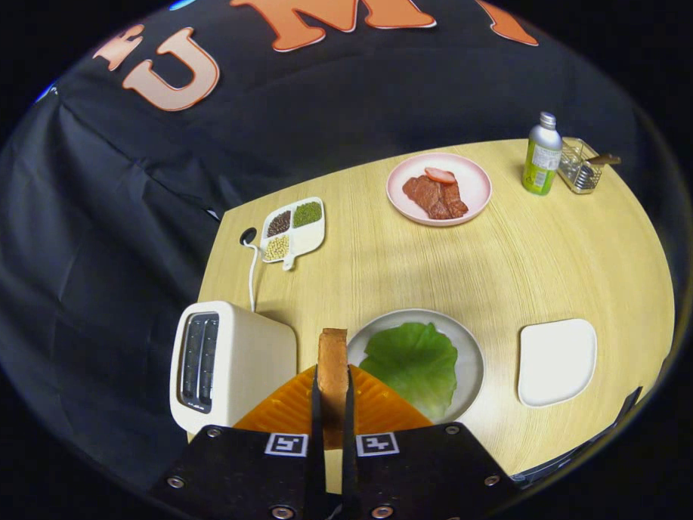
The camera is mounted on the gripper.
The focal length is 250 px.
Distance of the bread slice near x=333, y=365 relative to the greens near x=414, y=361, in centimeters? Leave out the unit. 21.3
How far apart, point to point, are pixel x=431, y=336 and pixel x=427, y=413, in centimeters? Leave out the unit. 12.1
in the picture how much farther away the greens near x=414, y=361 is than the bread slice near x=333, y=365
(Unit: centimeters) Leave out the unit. 17.0
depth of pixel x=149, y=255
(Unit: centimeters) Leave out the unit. 74.4
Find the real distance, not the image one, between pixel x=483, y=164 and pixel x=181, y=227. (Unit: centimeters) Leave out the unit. 103.0
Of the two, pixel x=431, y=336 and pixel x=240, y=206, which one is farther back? pixel x=240, y=206
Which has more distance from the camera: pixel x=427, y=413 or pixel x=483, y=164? pixel x=483, y=164
